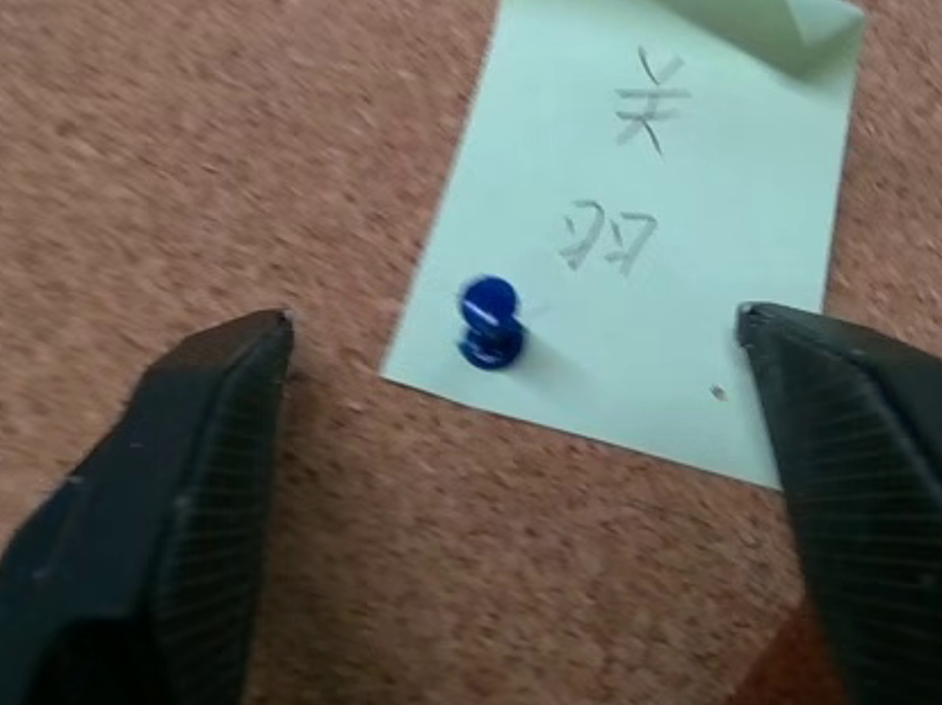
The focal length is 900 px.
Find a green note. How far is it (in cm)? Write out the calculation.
Position in the image: (662, 247)
Endpoints: (460, 146), (832, 247)
Apparent size = √((832 - 460)² + (247 - 146)²) = 385 px
Actual size ≈ 5.3 cm
Depth = focal length · actual size / apparent size = 900 · 5.3 / 385 = 12.4 cm
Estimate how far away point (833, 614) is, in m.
0.086
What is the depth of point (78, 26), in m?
0.139
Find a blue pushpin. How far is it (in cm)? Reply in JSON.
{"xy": [486, 325], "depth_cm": 10.3}
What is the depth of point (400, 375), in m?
0.110
